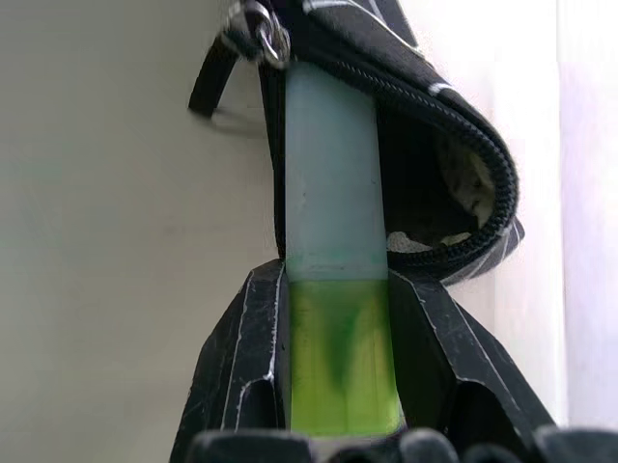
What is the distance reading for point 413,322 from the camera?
0.074m

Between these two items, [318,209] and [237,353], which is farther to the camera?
[318,209]

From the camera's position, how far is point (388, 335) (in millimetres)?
87

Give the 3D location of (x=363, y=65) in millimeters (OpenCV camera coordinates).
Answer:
(13, -37, 83)

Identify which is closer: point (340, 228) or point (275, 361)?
point (275, 361)

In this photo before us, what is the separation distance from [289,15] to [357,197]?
4.4 centimetres

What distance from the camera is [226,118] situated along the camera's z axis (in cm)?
14.3

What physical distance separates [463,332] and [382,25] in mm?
69

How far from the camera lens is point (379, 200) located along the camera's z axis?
0.093m

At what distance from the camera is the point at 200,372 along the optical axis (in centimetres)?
6.0

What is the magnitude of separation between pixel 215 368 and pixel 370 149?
0.062 m

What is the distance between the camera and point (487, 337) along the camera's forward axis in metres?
0.065

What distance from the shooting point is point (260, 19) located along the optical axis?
8.6 cm

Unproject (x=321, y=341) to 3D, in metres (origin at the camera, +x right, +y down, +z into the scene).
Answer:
(0.004, 0.025, 0.086)

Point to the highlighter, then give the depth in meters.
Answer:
(333, 193), 0.091 meters

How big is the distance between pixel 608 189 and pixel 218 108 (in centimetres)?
25.3

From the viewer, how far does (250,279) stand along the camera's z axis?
0.084 metres
